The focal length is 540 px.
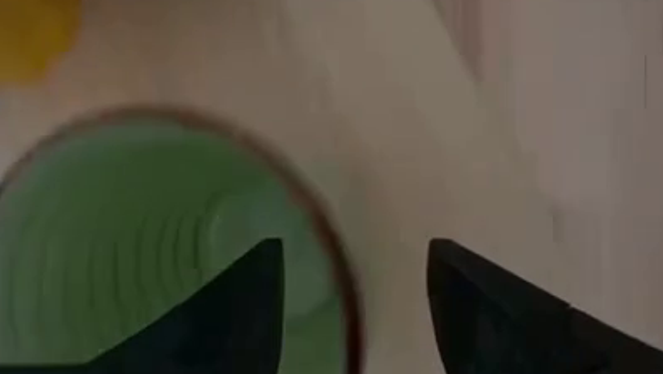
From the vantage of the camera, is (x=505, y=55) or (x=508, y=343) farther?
(x=505, y=55)

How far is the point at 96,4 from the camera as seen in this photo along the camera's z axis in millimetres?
215

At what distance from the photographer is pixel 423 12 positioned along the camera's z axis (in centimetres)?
19.5

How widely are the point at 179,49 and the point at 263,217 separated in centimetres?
7.6

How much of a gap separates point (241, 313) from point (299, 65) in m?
0.143

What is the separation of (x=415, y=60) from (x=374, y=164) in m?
0.040

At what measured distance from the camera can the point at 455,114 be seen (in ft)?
0.638

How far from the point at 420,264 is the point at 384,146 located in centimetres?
4.5

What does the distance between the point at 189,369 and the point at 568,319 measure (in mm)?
49

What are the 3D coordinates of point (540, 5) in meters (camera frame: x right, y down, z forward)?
(0.125, -0.109, 0.324)

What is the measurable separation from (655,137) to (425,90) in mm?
196

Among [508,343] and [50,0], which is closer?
[508,343]

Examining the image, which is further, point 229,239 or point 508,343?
point 229,239

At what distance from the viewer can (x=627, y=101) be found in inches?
12.53

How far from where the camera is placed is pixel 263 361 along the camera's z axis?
8.2cm

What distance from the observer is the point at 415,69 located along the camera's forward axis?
0.643 feet

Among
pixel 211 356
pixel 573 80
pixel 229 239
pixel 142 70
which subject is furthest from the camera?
pixel 573 80

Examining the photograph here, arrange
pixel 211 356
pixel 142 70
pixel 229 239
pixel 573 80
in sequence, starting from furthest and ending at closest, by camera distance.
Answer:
1. pixel 573 80
2. pixel 142 70
3. pixel 229 239
4. pixel 211 356

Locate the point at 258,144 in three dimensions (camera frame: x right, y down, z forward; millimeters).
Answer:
(-28, -16, 205)

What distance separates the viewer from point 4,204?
11.7cm

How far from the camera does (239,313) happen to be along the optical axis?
73 millimetres

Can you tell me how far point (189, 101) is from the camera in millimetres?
209

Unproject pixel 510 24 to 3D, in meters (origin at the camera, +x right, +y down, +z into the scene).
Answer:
(0.108, -0.099, 0.327)
